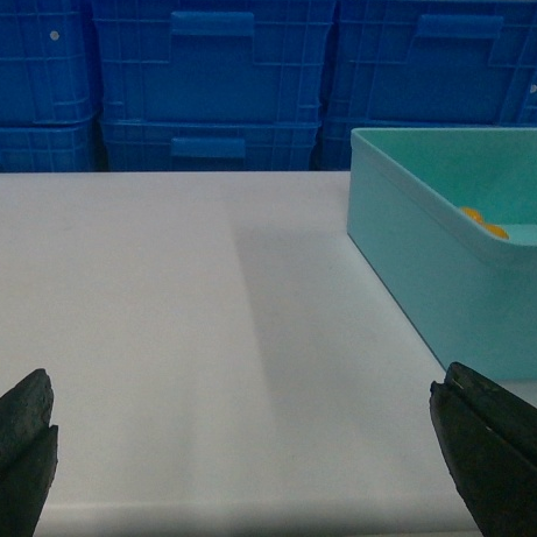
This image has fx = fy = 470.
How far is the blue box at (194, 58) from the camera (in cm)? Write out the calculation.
Real size ≈ 28.6 cm
Edge pixels: (101, 58), (324, 58)
Size in the image = 324 − 101 = 223 px
Distance from the camera = focal length × real size / size in the image = 470 × 28.6 / 223 = 60.3 cm
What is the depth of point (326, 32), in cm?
59.0
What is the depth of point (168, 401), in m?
0.279
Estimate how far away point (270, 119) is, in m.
0.643
